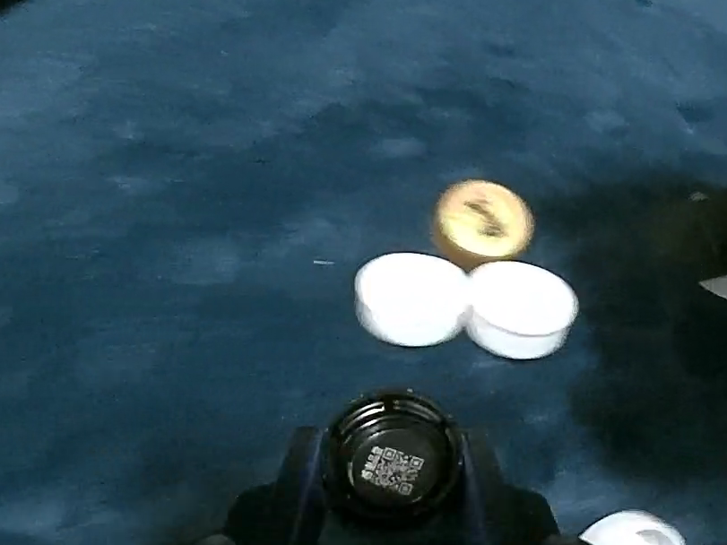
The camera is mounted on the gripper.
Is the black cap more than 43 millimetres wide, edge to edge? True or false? false
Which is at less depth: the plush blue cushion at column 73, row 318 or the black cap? Looks like the black cap.
